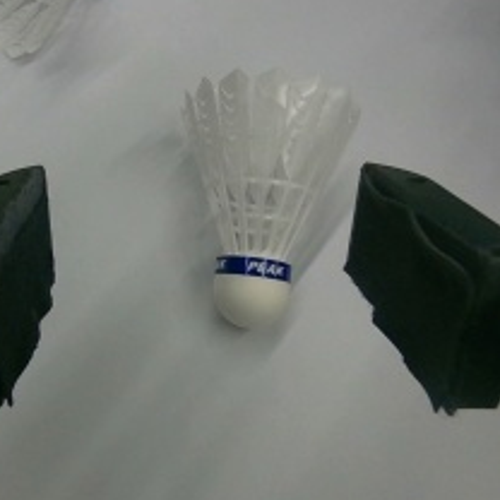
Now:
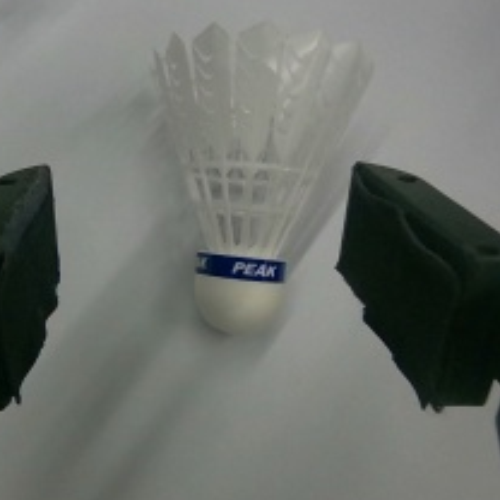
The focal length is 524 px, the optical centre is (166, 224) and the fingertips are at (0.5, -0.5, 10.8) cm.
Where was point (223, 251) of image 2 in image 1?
[239, 252]
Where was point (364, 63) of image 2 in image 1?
[353, 106]
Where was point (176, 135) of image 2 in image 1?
[201, 161]
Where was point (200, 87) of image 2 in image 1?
[224, 119]
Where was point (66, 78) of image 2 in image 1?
[105, 119]
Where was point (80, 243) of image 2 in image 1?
[111, 254]
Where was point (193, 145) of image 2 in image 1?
[216, 167]
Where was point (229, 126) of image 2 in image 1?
[247, 149]
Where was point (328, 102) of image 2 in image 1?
[325, 132]
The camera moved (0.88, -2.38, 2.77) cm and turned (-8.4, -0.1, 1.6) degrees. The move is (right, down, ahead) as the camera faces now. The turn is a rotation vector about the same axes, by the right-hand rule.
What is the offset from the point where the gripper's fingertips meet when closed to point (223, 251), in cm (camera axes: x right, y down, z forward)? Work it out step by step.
Match in image 1: (239, 252)
Lens distortion: small
Corrected for the turn = (239, 252) rotated by (8.4, 0.1, -1.6) degrees = (240, 173)
Disparity in y = 173 − 251 = -78 px
Pixels from centre = 173 − 224 = -51 px
Depth = (focal length × move down − pixels from centre × move ahead) / disparity = (524 × (-2.38) − (-51) × 2.77) / (-78) = (-1247.12 − (-141.27)) / (-78) = -1105.85 / (-78) = 14.2 cm
Right of the camera = (x − centre x) × depth / focal length = (223 − 166) × 14.2 / 524 = 1.5 cm
Down from the camera = (y − centre y) × depth / focal length = (251 − 224) × 14.2 / 524 = 0.7 cm
From the fingertips = (right, down, depth) − fingertips = (1.5, 0.7, 14.2) − (0.5, -0.5, 10.8) = (1.0, 1.2, 3.4) cm
Between the fingers? no
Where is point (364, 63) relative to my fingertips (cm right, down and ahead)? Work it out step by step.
Match in image 1: (353, 106)
Lens distortion: small
Corrected for the turn = (353, 106) rotated by (8.4, 0.1, -1.6) degrees = (358, 16)
Disparity in y = 16 − 63 = -47 px
Pixels from centre = 16 − 224 = -208 px
Depth = (focal length × move down − pixels from centre × move ahead) / disparity = (524 × (-2.38) − (-208) × 2.77) / (-47) = (-1247.12 − (-576.16)) / (-47) = -670.96 / (-47) = 14.3 cm
Right of the camera = (x − centre x) × depth / focal length = (364 − 166) × 14.3 / 524 = 5.4 cm
Down from the camera = (y − centre y) × depth / focal length = (63 − 224) × 14.3 / 524 = -4.4 cm
From the fingertips = (right, down, depth) − fingertips = (5.4, -4.4, 14.3) − (0.5, -0.5, 10.8) = (4.9, -3.9, 3.5) cm
Between the fingers? no
